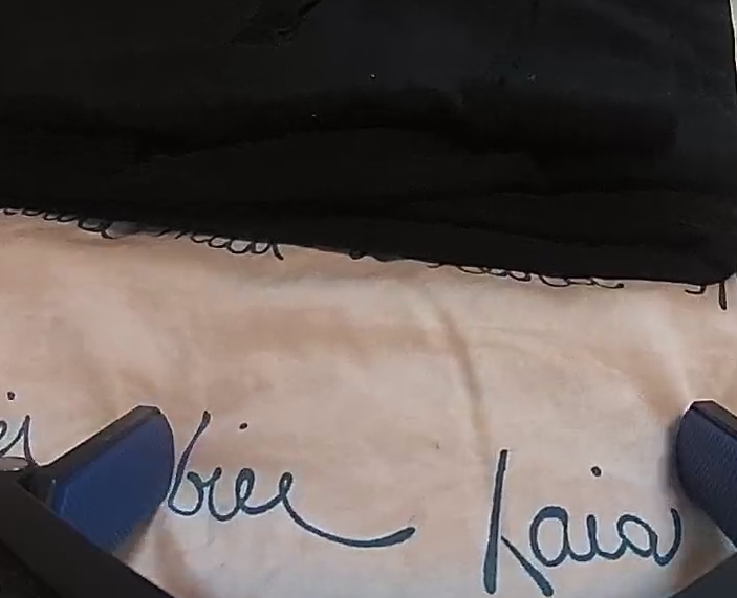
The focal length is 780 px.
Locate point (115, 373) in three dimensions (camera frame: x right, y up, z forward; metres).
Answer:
(-0.054, -0.016, 0.160)

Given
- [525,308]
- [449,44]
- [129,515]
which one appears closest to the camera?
[129,515]

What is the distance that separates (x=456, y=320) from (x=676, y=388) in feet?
0.15

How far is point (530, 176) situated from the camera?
0.16m

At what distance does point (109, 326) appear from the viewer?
0.545 ft

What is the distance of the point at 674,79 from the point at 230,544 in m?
0.15

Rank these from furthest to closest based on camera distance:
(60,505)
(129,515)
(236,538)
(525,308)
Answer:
(525,308), (236,538), (129,515), (60,505)

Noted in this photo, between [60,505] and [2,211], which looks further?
[2,211]

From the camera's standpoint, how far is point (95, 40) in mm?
196

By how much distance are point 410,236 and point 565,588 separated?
8.1 cm

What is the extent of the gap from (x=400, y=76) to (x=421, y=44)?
2.0 centimetres

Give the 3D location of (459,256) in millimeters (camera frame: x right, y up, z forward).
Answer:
(19, 9, 166)

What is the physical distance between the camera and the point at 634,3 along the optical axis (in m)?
0.19

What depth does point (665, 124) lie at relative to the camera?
0.502ft

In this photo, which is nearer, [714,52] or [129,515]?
[129,515]

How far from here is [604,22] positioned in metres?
0.18

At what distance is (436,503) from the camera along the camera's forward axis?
137mm

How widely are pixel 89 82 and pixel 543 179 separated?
0.360ft

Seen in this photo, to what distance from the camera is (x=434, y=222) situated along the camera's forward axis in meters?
0.17

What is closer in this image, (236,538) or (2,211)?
(236,538)

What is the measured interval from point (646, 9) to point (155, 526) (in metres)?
0.17

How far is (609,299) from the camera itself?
0.520 ft

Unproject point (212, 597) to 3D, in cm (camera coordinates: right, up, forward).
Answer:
(-2.8, -5.3, 13.0)
